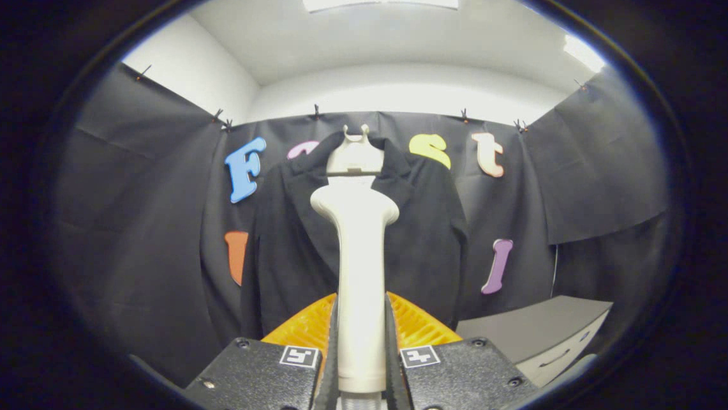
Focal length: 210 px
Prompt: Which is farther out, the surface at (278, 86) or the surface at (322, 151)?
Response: It would be the surface at (278, 86).

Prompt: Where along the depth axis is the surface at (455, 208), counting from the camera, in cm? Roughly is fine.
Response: 37cm from the camera.

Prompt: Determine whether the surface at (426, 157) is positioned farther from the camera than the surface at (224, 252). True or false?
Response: False

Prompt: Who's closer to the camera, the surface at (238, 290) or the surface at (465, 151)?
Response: The surface at (238, 290), by the look of it.

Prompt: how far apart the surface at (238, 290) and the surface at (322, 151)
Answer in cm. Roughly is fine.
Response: About 81cm.

